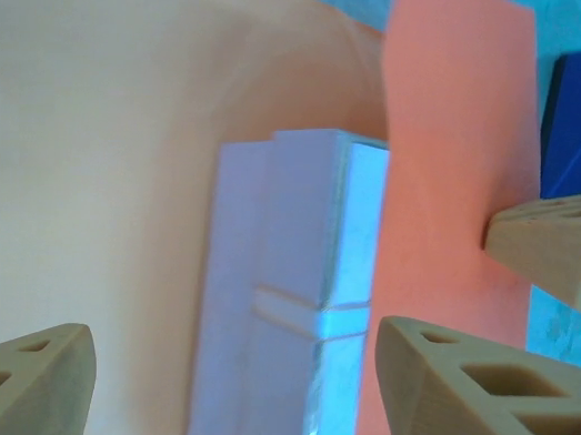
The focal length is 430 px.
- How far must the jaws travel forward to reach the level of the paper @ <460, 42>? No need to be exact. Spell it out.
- eleven centimetres
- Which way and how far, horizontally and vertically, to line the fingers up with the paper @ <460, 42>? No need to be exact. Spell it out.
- right nine centimetres, then up five centimetres
